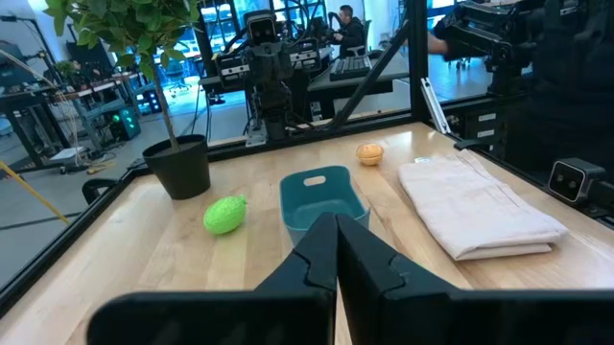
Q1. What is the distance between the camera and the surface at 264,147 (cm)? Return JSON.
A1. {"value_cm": 78.2}

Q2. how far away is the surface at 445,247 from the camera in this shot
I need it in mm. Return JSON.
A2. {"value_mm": 349}

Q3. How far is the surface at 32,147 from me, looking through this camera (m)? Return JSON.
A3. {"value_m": 3.583}

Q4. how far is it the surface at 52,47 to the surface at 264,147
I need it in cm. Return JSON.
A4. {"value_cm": 464.7}

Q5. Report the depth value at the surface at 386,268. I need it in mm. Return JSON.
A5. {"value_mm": 67}

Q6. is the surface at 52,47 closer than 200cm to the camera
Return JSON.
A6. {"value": false}

